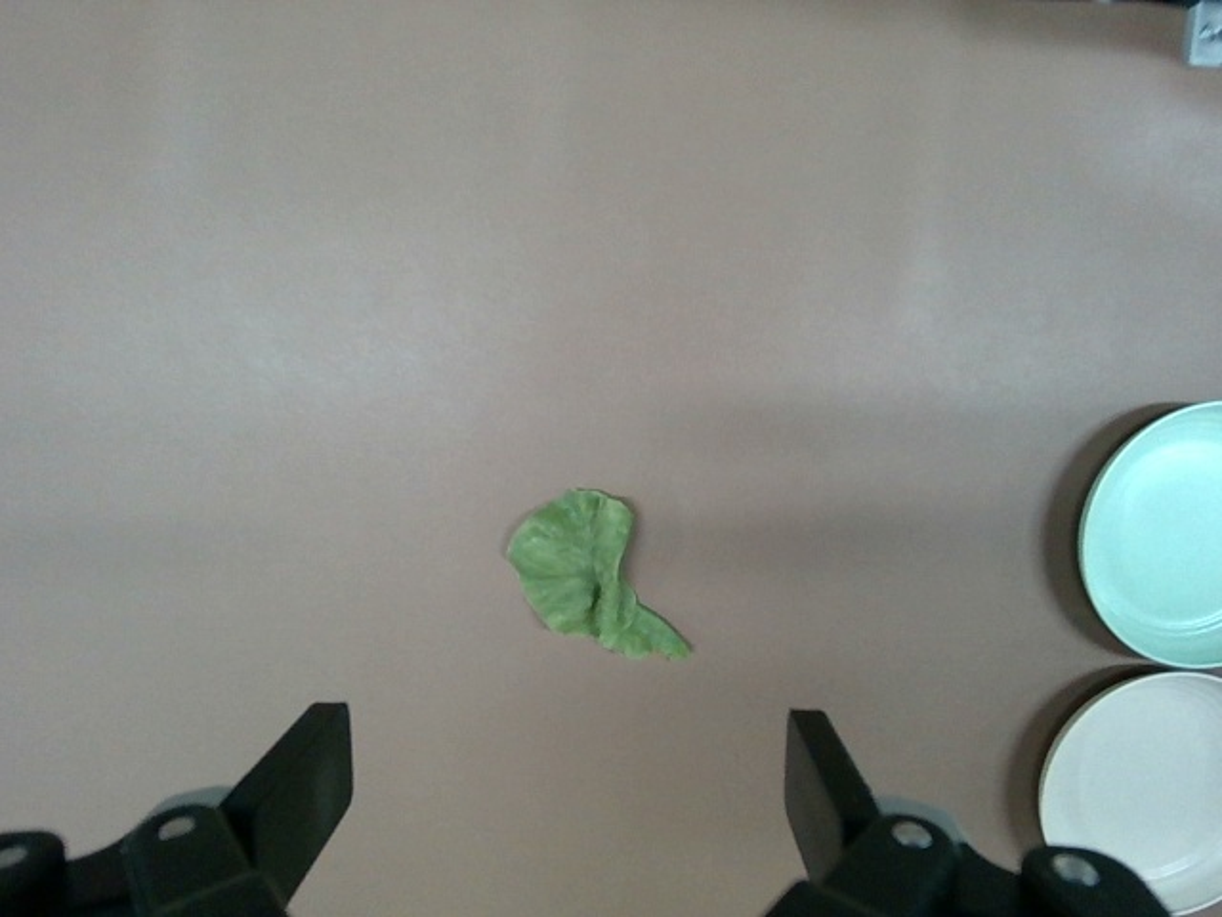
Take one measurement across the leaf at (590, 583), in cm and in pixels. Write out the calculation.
True size ≈ 12.0 cm
Edges: (555, 501), (620, 652)
Size in the image = √((620 − 555)² + (652 − 501)²) = 164 px
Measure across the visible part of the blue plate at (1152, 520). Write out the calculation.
True size ≈ 17.3 cm
Edges: (1150, 425), (1150, 658)
Size in the image = 658 − 425 = 233 px
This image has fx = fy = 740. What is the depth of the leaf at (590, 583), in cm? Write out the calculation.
Distance = focal length × true size ÷ size in the image = 740 × 12.0 ÷ 164 = 54.1 cm
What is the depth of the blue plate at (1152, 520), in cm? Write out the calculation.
Distance = focal length × true size ÷ size in the image = 740 × 17.3 ÷ 233 = 54.9 cm
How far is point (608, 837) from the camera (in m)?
0.560
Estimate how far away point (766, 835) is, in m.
0.568
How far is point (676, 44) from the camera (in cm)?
50.1
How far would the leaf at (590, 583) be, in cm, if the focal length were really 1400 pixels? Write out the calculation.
Distance = focal length × true size ÷ size in the image = 1400 × 12.0 ÷ 164 = 102.4 cm
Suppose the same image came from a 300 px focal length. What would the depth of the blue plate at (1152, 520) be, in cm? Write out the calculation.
Distance = focal length × true size ÷ size in the image = 300 × 17.3 ÷ 233 = 22.3 cm
